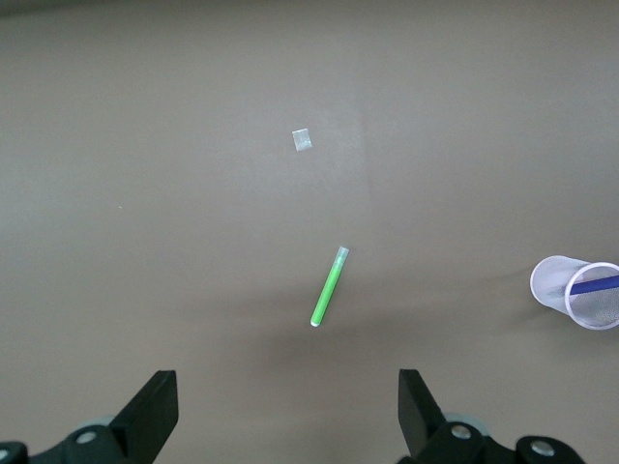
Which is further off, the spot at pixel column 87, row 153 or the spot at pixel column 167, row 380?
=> The farther one is the spot at pixel column 87, row 153.
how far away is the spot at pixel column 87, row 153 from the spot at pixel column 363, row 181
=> Approximately 430 mm.
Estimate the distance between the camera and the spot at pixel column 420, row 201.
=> Approximately 571 mm.
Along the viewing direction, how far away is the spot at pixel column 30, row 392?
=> Looks like 618 mm.
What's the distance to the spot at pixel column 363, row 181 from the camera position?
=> 571 mm.
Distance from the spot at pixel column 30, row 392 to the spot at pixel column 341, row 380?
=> About 517 mm, straight-line.
